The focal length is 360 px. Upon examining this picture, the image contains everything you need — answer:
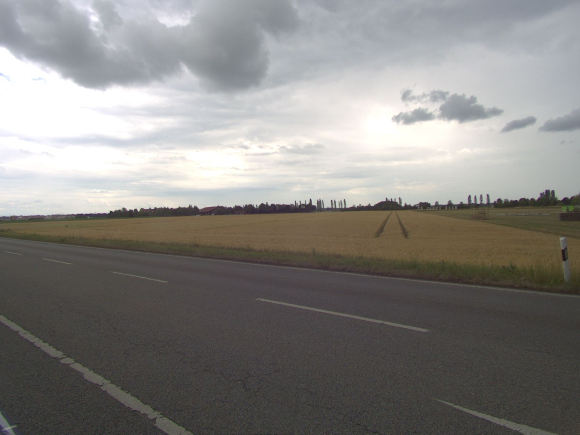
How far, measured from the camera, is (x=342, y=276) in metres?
9.32

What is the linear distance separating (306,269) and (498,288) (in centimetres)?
476

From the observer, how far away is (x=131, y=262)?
1292 cm

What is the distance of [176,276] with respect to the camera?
9408mm

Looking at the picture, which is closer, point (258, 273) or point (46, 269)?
point (258, 273)

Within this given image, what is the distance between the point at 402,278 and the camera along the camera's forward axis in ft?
29.4

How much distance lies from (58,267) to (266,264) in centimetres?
674

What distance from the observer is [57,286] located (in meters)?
7.98

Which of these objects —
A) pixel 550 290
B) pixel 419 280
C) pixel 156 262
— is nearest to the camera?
pixel 550 290

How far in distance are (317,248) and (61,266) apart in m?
10.2

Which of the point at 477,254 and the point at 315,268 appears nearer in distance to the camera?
the point at 315,268

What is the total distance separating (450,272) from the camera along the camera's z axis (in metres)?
9.17

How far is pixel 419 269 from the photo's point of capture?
9.74 metres

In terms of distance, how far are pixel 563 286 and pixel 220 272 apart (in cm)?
776

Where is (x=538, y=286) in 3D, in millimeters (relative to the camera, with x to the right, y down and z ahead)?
(5036, 1376, 7715)

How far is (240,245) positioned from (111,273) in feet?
30.6

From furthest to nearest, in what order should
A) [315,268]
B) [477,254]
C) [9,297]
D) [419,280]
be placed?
[477,254] → [315,268] → [419,280] → [9,297]

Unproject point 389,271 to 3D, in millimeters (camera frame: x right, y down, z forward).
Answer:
(2580, 1368, 9595)

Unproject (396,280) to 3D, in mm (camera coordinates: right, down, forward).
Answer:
(2476, 1432, 8674)

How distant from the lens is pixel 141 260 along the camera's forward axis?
13539 mm

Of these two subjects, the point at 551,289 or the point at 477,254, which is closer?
the point at 551,289

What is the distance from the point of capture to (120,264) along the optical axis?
12.1m

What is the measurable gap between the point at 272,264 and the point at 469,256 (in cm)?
739
